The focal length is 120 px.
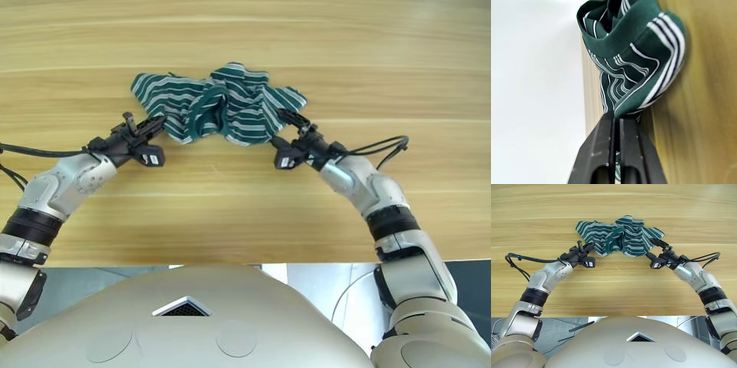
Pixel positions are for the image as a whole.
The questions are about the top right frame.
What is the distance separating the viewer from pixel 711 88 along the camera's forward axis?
0.220ft

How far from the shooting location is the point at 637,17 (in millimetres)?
75

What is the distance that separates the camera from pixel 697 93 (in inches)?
2.85

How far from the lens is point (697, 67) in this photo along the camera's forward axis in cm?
7.3

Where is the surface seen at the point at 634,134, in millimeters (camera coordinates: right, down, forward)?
(10, 20, 63)

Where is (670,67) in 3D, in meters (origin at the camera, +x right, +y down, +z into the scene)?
(0.033, -0.018, 0.070)

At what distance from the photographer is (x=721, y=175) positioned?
6.5 cm

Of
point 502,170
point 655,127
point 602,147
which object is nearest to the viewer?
point 602,147

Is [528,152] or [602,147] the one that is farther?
[528,152]

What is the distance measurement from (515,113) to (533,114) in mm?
55

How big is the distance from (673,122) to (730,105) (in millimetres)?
33

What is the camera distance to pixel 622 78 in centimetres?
11.4

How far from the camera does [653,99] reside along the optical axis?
73 mm

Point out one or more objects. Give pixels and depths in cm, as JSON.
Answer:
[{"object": "striped cloth", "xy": [644, 65], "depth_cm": 8.4}]

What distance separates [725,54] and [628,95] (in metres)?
0.057

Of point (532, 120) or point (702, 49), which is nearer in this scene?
point (702, 49)

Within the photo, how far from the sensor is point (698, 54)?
0.238ft
